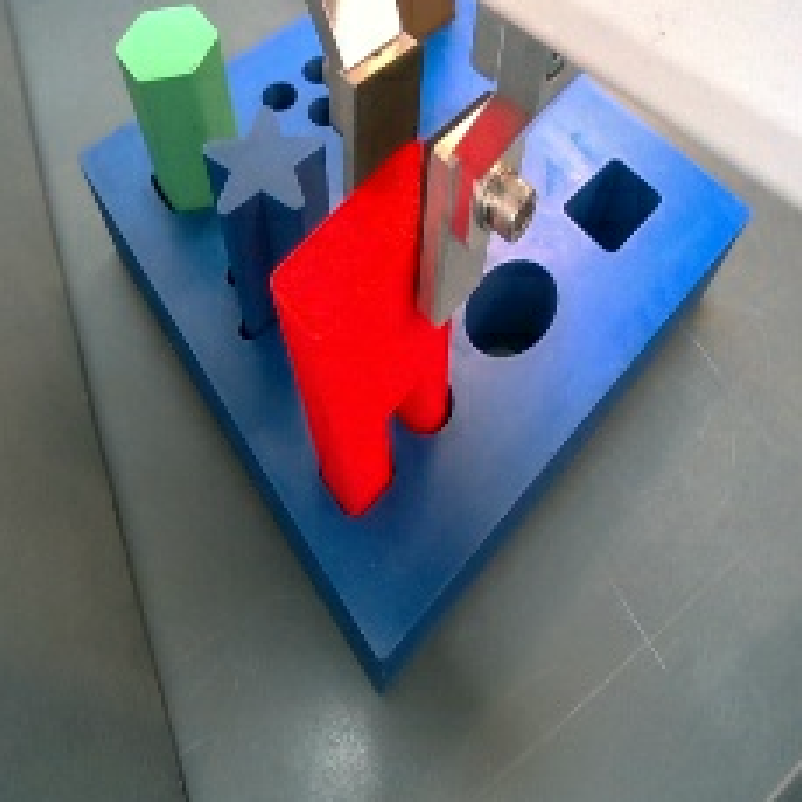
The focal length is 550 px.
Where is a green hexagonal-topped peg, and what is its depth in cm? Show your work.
Location: (173, 61)
Opposite edges: (137, 121), (224, 94)
Size in the image = √((224 - 137)² + (121 - 94)²) = 91 px
True size ≈ 3.6 cm
Depth = focal length × true size / size in the image = 550 × 3.6 / 91 = 21.8 cm
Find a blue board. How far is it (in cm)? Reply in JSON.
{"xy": [621, 222], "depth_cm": 28.2}
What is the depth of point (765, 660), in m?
0.218
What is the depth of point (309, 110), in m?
0.284
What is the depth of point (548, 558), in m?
0.235
